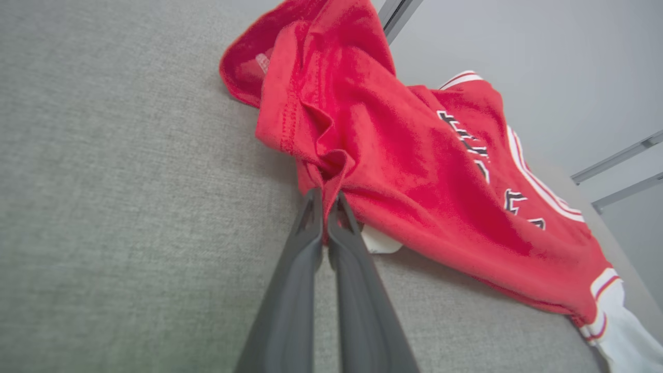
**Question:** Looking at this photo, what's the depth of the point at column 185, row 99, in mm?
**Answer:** around 141 millimeters

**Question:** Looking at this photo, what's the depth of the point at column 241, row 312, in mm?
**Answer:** around 99 millimeters

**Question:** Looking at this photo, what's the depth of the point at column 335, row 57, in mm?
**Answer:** around 144 millimeters

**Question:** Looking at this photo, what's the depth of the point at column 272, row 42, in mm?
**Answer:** around 145 millimeters

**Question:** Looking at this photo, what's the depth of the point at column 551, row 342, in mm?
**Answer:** around 174 millimeters

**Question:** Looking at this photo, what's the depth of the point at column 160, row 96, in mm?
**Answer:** around 135 millimeters

